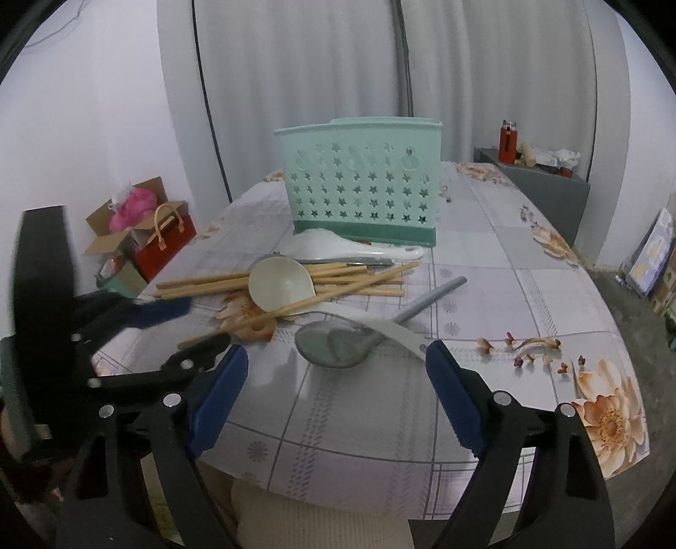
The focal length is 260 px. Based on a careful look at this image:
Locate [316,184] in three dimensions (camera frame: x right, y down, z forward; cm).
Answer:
(-2.3, -10.9, 28.6)

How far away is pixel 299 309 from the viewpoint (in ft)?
0.742

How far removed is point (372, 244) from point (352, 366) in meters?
0.170

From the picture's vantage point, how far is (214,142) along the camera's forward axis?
45.32 inches

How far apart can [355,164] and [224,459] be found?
29.1 cm

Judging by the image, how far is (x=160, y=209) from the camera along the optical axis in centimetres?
91.4

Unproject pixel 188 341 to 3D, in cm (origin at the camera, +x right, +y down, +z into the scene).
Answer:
(-13.9, 5.9, 21.2)

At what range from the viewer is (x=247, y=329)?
0.221 meters

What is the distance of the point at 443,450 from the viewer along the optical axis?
0.412ft

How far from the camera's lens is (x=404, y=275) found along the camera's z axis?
0.257m

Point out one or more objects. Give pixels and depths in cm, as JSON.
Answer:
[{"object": "mint green utensil holder", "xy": [359, 190], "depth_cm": 27.9}, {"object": "grey spoon", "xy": [334, 342], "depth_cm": 19.7}, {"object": "grey cabinet", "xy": [549, 182], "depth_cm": 77.2}, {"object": "table", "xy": [380, 422], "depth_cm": 14.8}, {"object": "red bag", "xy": [165, 245], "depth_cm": 98.2}, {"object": "cream ladle", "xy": [277, 287], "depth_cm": 23.1}]

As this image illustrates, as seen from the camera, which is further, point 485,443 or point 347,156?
point 347,156

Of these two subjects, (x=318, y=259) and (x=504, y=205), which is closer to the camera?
(x=318, y=259)

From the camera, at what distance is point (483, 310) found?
0.207m

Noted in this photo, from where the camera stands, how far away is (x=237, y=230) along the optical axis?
37.8 centimetres

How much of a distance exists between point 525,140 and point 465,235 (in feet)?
3.928

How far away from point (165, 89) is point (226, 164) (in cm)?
57.4

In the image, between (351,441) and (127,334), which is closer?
(351,441)
